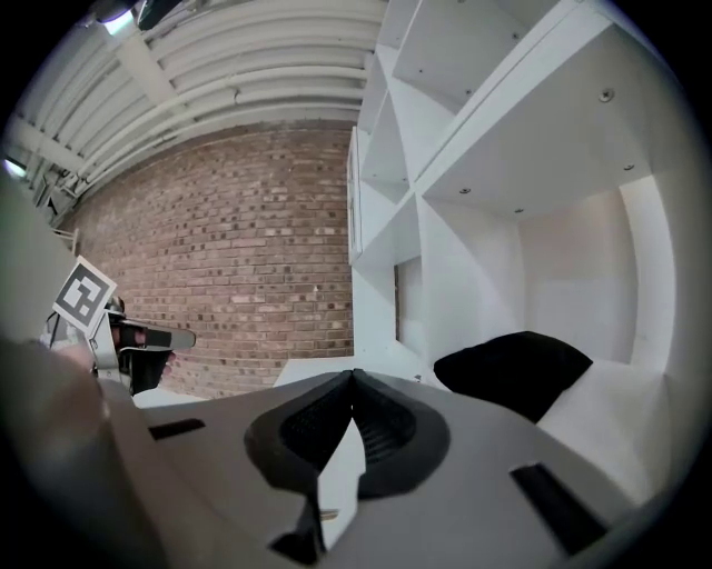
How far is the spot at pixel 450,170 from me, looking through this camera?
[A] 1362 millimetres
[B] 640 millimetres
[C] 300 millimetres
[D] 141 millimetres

[D]

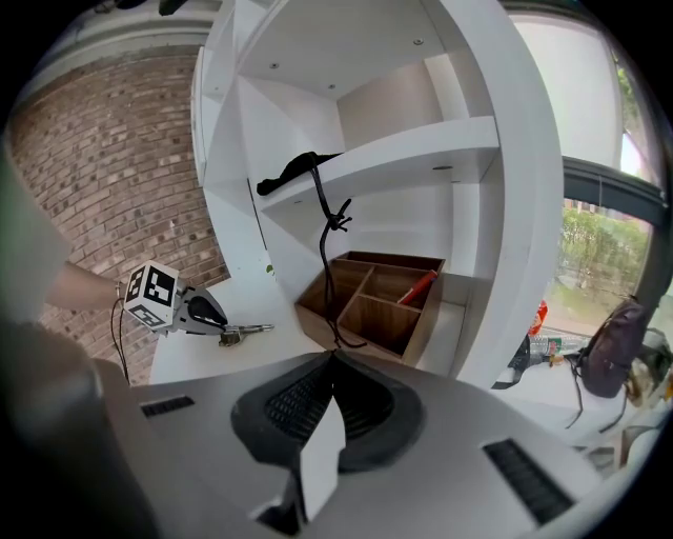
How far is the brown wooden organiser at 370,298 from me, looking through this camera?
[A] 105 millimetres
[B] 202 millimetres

[B]

